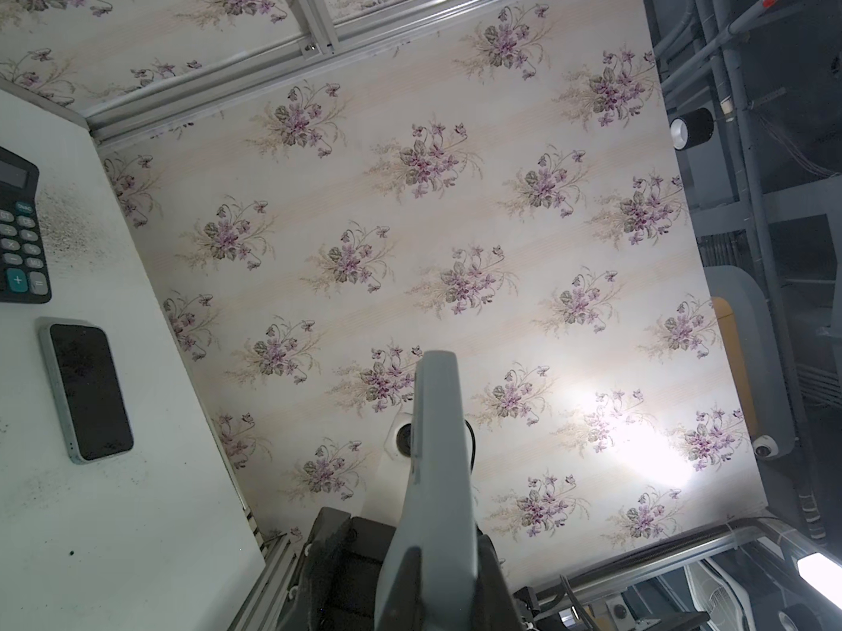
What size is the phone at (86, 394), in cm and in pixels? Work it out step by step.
True size ≈ 15.1 cm
Edge pixels: (68, 321), (103, 457)
Apparent size = sqrt((103 - 68)^2 + (457 - 321)^2) = 140 px
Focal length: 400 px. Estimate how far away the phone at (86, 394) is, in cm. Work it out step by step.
Distance = focal length * true size / apparent size = 400 * 15.1 / 140 = 43.1 cm
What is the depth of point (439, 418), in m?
0.099
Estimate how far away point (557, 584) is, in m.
0.799
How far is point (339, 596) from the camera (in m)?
0.243
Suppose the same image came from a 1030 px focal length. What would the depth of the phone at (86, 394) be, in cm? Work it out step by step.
Distance = focal length * true size / apparent size = 1030 * 15.1 / 140 = 111.1 cm
